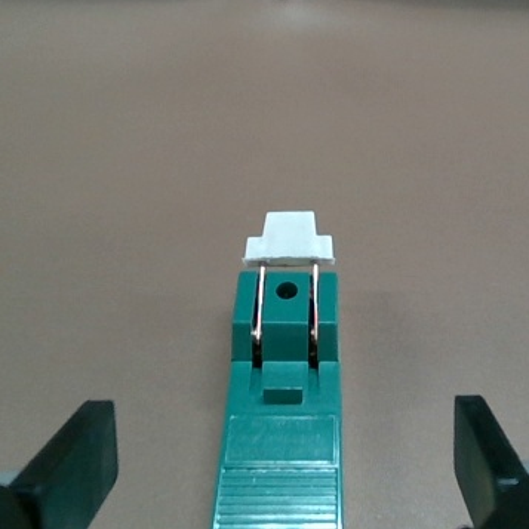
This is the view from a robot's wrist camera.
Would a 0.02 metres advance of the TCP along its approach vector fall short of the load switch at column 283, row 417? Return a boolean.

True

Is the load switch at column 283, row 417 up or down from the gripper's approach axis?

Down

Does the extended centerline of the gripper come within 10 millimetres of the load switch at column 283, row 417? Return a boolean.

False

